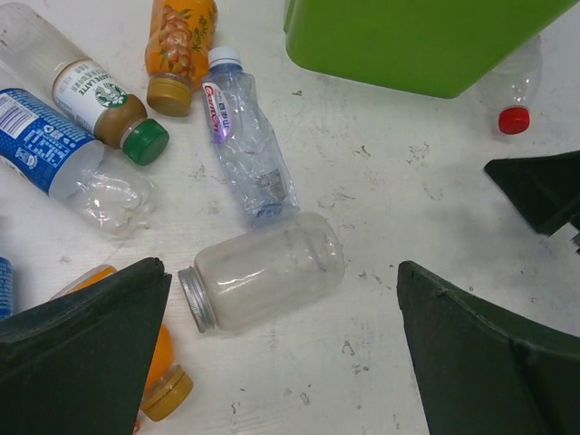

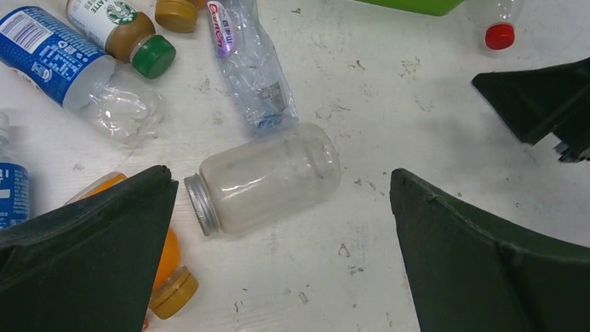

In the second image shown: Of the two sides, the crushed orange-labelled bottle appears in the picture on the left.
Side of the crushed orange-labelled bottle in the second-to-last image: left.
